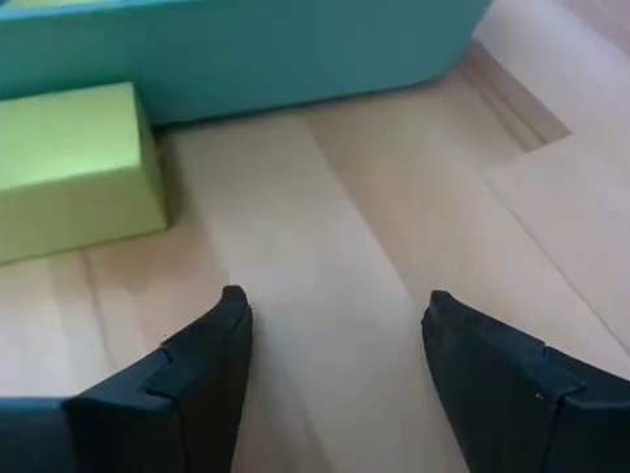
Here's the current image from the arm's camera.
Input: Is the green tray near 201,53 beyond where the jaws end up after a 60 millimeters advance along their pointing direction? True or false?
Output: False.
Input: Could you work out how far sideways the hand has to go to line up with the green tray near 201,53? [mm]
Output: 35 left
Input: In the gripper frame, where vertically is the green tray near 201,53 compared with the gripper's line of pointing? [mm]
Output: 64 up
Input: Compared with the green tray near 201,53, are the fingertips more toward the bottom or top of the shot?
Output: Bottom.
